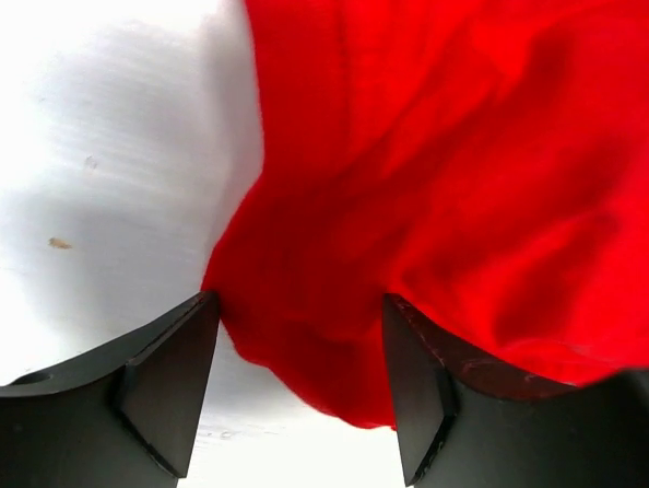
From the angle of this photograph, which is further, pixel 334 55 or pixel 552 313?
pixel 552 313

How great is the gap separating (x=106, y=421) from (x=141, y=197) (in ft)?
0.253

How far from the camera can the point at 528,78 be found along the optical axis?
0.114 m

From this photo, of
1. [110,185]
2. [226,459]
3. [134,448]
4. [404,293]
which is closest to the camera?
[134,448]

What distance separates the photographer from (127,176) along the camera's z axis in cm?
12.7

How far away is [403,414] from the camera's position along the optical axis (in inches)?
4.35

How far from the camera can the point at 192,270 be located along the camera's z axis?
145 millimetres

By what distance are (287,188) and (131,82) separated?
52 mm

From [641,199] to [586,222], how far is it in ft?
0.053

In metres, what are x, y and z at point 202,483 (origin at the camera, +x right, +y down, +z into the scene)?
(-0.057, 0.111, 0.193)

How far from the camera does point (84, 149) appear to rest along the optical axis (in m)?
0.121

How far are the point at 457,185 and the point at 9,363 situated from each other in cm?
16.5

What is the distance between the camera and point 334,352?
0.164 meters

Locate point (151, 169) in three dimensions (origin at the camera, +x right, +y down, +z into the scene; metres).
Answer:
(-0.052, -0.022, 0.127)

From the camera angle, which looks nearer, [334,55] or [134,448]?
[134,448]

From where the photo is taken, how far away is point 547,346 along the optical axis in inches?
6.27

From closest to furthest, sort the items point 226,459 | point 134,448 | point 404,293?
point 134,448, point 404,293, point 226,459

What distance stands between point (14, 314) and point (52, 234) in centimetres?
3.5

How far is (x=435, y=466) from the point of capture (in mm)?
82

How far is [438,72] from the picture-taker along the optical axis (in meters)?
0.112

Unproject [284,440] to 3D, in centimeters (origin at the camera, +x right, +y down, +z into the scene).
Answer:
(-1.8, 8.8, 19.0)

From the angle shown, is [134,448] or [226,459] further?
[226,459]

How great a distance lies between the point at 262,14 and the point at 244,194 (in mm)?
52
